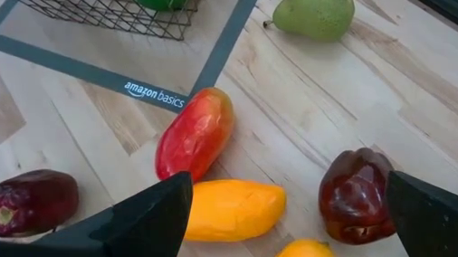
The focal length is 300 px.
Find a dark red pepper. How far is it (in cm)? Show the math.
Position in the image: (353, 185)
Edges: (354, 151), (358, 244)
Size in the image = √((358 - 354)² + (244 - 151)²) = 93 px
Actual size ≈ 8.0 cm
Depth = focal length × actual size / size in the image = 300 × 8.0 / 93 = 25.8 cm
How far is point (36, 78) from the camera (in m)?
0.424
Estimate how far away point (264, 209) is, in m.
0.272
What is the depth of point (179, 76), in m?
0.388
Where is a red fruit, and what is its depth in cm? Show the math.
Position in the image: (31, 203)
Edges: (21, 174), (36, 233)
Size in the image = √((36 - 21)² + (233 - 174)²) = 61 px
Actual size ≈ 6.1 cm
Depth = focal length × actual size / size in the image = 300 × 6.1 / 61 = 30.0 cm
